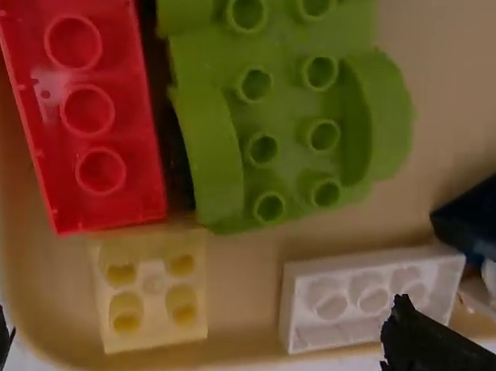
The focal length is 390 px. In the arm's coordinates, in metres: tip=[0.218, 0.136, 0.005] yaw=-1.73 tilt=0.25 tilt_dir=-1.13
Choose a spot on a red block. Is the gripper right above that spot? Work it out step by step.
Red block: pixel (80, 95)
Where the gripper would land: (180, 285)
Offset right in the picture ≈ -0.023 m
Offset up in the picture ≈ 0.055 m
Picture right, in the arm's axes = (cos(yaw), sin(yaw)) = (cos(-1.73), sin(-1.73)) = (-0.159, -0.987)
Picture up, in the arm's axes = (-sin(yaw), cos(yaw)) = (0.987, -0.159)
Move = offset right × picture right + offset up × picture up = -0.023 × (-0.159, -0.987) + 0.055 × (0.987, -0.159) = (0.058, 0.014) m
New position = tip + move = (0.218, 0.136) + (0.058, 0.014) = (0.276, 0.150) m
Length of the move = √(0.058² + 0.014²) = 0.060 m
Lined up (within 0.02 m)? 0.060 ≥ 0.02, so no
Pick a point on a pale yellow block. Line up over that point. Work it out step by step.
Pale yellow block: pixel (152, 290)
Where the gripper would land: (180, 285)
Offset right in the picture ≈ -0.008 m
Offset up in the picture ≈ 0.000 m
Picture right, in the arm's axes = (cos(yaw), sin(yaw)) = (cos(-1.73), sin(-1.73)) = (-0.159, -0.987)
Picture up, in the arm's axes = (-sin(yaw), cos(yaw)) = (0.987, -0.159)
Move = offset right × picture right + offset up × picture up = -0.008 × (-0.159, -0.987) + 0.000 × (0.987, -0.159) = (0.001, 0.008) m
New position = tip + move = (0.218, 0.136) + (0.001, 0.008) = (0.219, 0.144) m
Length of the move = √(0.001² + 0.008²) = 0.008 m
Already lined up (within 0.02 m)? 0.008 < 0.02, so yes
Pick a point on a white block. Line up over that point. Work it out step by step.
White block: pixel (362, 294)
Where the gripper would land: (180, 285)
Offset right in the picture ≈ 0.067 m
Offset up in the picture ≈ -0.018 m
Picture right, in the arm's axes = (cos(yaw), sin(yaw)) = (cos(-1.73), sin(-1.73)) = (-0.159, -0.987)
Picture up, in the arm's axes = (-sin(yaw), cos(yaw)) = (0.987, -0.159)
Move = offset right × picture right + offset up × picture up = 0.067 × (-0.159, -0.987) + (-0.018) × (0.987, -0.159) = (-0.028, -0.063) m
New position = tip + move = (0.218, 0.136) + (-0.028, -0.063) = (0.190, 0.073) m
Length of the move = √((-0.028)² + (-0.063)²) = 0.069 m
Already lined up (within 0.02 m)? 0.069 ≥ 0.02, so no
